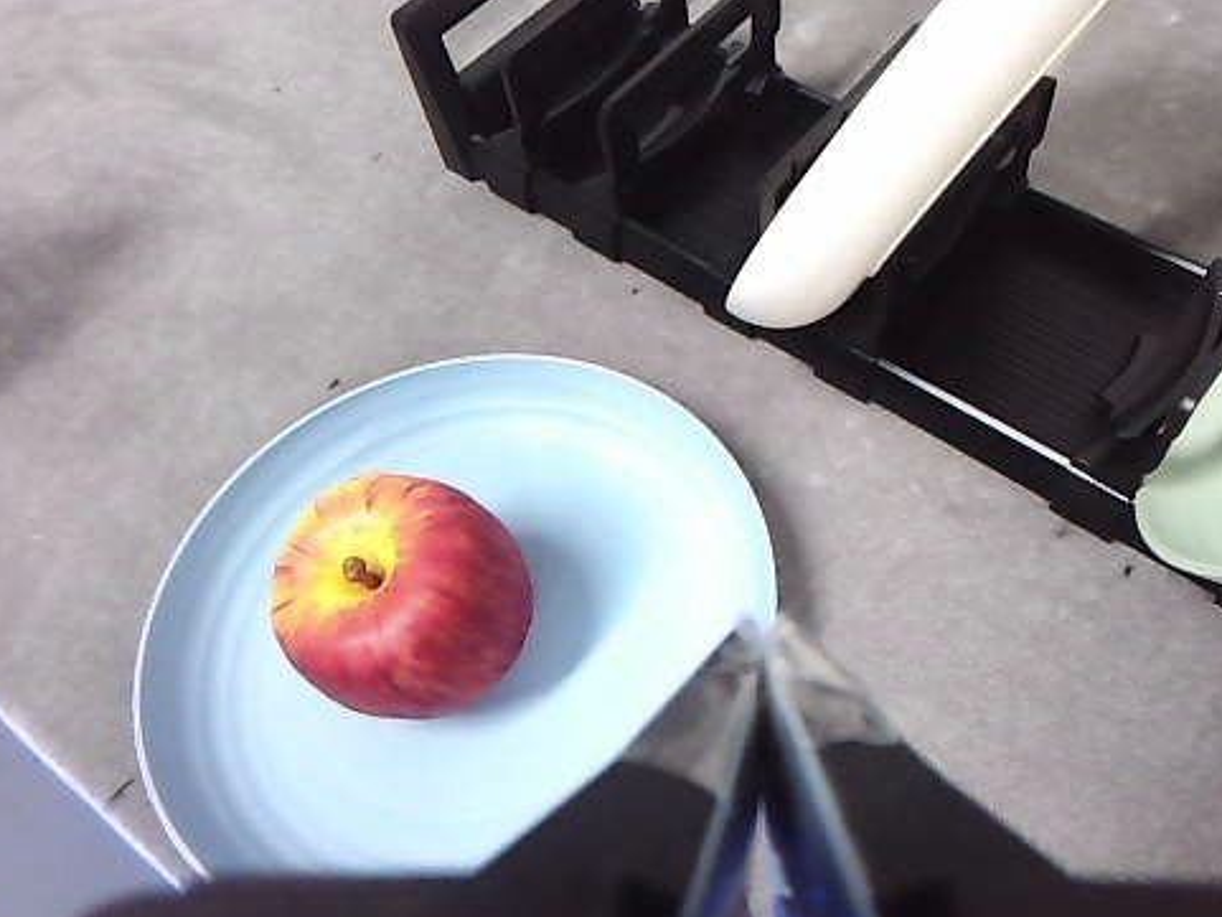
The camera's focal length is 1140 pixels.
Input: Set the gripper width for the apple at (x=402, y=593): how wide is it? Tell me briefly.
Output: To fit around the apple at (x=402, y=593), the fingers should spread 2.9 inches.
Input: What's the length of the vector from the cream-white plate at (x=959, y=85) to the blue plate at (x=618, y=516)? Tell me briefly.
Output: distance from the cream-white plate at (x=959, y=85) to the blue plate at (x=618, y=516) is roughly 7.5 inches
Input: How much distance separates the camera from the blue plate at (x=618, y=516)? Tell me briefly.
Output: The distance from the camera to the blue plate at (x=618, y=516) is 15.6 inches.
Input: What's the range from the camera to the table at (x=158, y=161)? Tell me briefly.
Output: The table at (x=158, y=161) has a depth from the camera of 20.3 inches.
